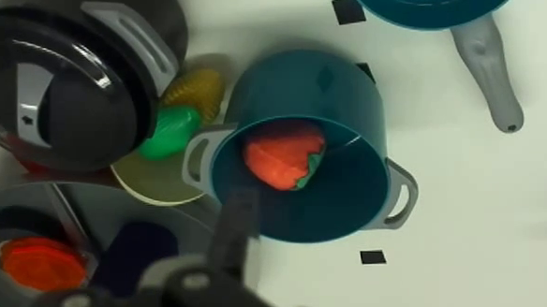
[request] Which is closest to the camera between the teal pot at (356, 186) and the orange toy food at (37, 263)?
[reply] The teal pot.
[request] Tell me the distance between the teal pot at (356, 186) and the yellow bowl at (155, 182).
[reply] About 13.7 cm.
